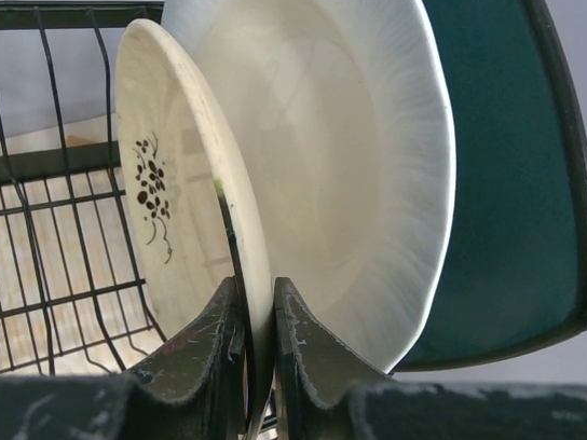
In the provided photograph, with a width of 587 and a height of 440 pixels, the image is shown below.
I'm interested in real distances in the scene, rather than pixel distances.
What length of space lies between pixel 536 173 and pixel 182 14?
151 mm

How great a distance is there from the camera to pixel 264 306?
11.7 cm

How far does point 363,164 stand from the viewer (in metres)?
0.141

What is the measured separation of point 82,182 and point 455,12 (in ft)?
1.231

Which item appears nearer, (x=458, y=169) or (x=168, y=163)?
(x=458, y=169)

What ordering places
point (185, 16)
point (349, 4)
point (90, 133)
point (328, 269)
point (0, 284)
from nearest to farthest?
1. point (349, 4)
2. point (328, 269)
3. point (185, 16)
4. point (0, 284)
5. point (90, 133)

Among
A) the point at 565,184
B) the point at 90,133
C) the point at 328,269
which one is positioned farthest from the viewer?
the point at 90,133

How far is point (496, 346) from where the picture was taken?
0.415ft

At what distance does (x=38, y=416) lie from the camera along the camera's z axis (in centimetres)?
3.1

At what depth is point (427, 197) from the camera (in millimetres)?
113

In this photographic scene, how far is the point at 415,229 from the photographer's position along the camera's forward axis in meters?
0.118

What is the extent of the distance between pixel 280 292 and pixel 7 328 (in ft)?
1.095

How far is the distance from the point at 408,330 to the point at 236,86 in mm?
115

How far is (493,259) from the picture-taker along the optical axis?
0.399ft

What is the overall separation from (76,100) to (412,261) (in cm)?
38.3

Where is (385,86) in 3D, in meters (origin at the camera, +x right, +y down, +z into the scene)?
(0.023, -0.034, 0.120)

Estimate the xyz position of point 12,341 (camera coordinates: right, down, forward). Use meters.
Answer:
(-0.224, 0.097, 0.358)

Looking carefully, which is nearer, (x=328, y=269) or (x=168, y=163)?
(x=328, y=269)

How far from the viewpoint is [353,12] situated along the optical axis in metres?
0.124

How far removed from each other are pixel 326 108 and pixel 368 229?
0.042 metres

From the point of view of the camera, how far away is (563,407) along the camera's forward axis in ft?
0.109

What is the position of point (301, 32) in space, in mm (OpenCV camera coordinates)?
(2, -61, 151)

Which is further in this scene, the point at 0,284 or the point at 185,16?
the point at 0,284
